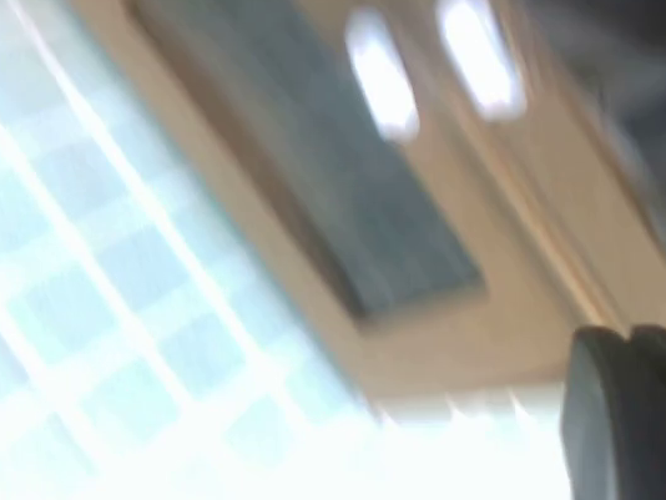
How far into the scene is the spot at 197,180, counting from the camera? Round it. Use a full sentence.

In camera coordinates, the spot at 197,180 has a depth of 36 cm.

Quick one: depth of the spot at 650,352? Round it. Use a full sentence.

The spot at 650,352 appears at a camera distance of 10 cm.

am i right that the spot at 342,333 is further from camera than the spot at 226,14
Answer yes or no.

yes

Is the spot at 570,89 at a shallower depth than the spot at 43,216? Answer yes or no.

yes

